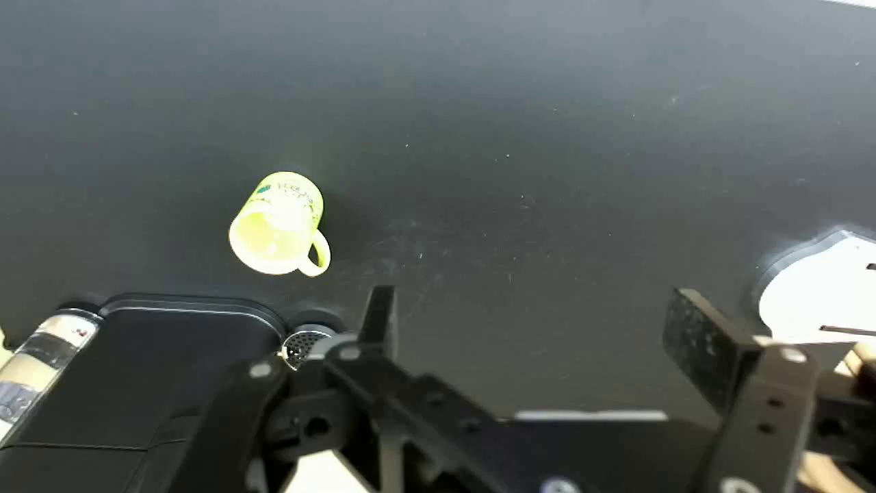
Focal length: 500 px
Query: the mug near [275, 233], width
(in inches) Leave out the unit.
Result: 3.6
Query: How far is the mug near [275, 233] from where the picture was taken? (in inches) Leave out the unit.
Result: 24.3
